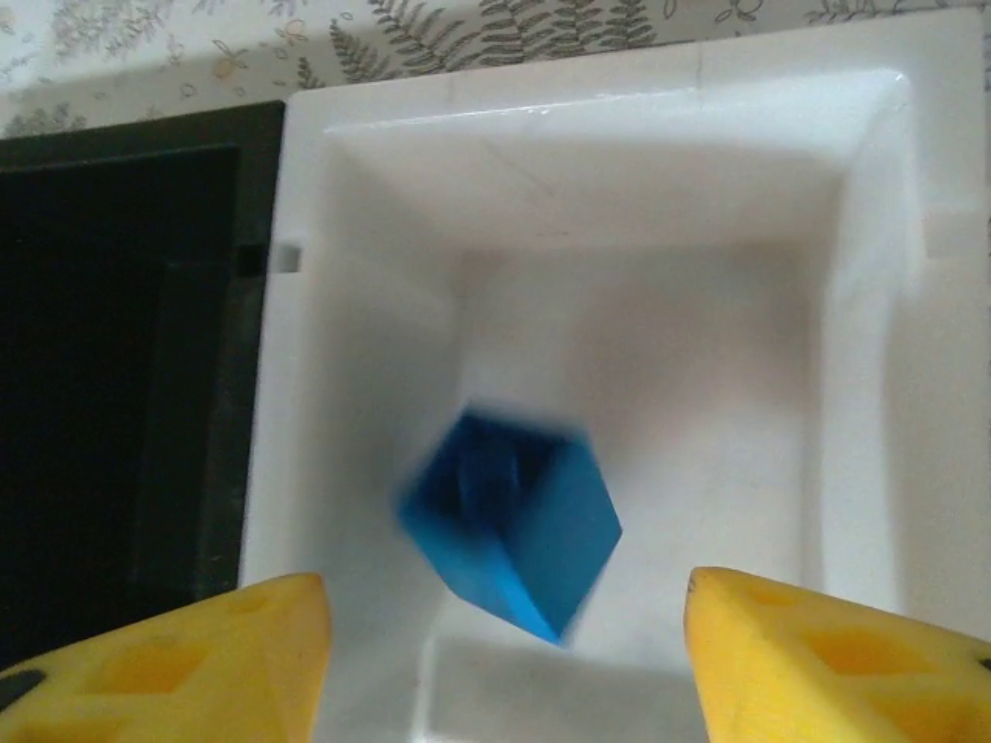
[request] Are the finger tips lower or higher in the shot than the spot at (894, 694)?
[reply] higher
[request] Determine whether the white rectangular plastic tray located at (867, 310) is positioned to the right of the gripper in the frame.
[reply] yep
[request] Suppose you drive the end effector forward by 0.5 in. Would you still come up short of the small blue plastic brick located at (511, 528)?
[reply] yep
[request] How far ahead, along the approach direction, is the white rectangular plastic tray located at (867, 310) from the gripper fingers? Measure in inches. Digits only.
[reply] 1.2
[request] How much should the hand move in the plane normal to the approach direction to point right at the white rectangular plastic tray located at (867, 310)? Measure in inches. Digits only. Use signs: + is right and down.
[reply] [2.5, -1.4]
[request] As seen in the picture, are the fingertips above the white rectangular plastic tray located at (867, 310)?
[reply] nope
